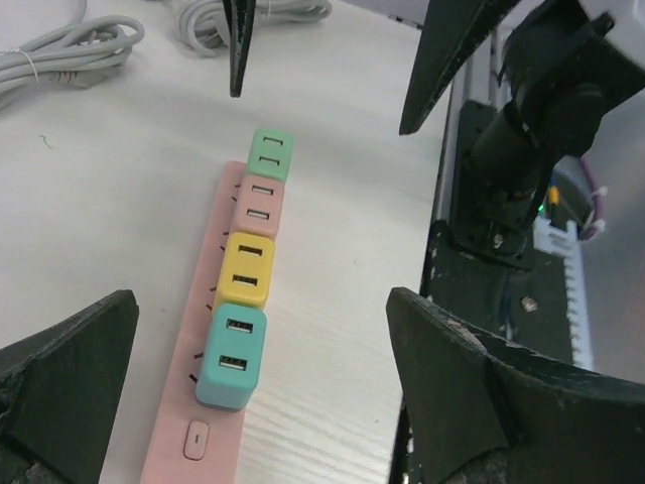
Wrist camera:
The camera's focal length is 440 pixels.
If the camera turned toward the pink socket strip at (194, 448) and badly overshot, from which edge of the view would the pink socket strip leave, right or left?
right
Cropping away the half of the image without the pink socket strip, which half would be kept, right or left?
left
